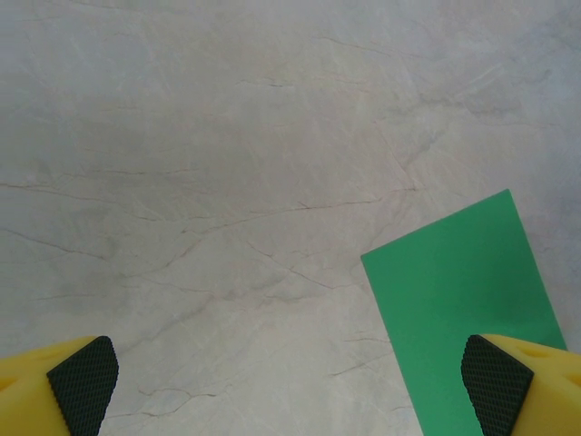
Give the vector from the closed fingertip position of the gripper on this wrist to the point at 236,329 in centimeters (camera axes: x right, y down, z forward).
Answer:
(-2.6, 2.2, 9.2)

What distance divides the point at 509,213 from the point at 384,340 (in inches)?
7.32

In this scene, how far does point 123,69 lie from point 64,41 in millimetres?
28

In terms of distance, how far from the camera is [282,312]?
0.199 metres

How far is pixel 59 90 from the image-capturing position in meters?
0.167

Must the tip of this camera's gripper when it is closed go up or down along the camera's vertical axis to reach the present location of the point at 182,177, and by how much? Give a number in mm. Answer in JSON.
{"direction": "up", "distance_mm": 57}

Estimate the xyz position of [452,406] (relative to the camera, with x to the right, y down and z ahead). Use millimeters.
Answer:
(117, 130, 246)

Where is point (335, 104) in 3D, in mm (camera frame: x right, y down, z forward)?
(35, -80, 247)

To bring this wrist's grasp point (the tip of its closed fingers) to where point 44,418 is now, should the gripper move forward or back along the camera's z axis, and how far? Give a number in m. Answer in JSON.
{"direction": "back", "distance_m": 0.025}

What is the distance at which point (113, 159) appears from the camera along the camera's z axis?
6.80 inches

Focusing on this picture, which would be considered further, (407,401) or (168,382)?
(407,401)

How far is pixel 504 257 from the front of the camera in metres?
0.305

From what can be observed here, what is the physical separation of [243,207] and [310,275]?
0.186 feet

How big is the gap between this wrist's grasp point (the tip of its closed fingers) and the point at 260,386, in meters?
0.107

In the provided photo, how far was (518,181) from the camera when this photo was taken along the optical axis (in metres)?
0.337

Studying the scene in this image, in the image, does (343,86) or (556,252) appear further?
(556,252)

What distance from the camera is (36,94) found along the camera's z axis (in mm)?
162

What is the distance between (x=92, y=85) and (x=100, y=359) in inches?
5.62

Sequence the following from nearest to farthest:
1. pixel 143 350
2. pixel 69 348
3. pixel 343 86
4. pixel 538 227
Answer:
1. pixel 69 348
2. pixel 143 350
3. pixel 343 86
4. pixel 538 227

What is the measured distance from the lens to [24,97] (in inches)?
6.30

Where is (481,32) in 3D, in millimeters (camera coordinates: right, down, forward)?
(198, -189, 357)

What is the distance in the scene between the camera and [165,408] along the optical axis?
16.3 centimetres

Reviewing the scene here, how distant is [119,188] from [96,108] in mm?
41

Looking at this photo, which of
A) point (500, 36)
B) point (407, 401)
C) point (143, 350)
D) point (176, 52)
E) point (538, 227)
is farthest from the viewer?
point (500, 36)

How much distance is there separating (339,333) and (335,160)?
11.0 cm

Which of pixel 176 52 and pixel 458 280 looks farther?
pixel 458 280

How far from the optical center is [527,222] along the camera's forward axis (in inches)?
13.02
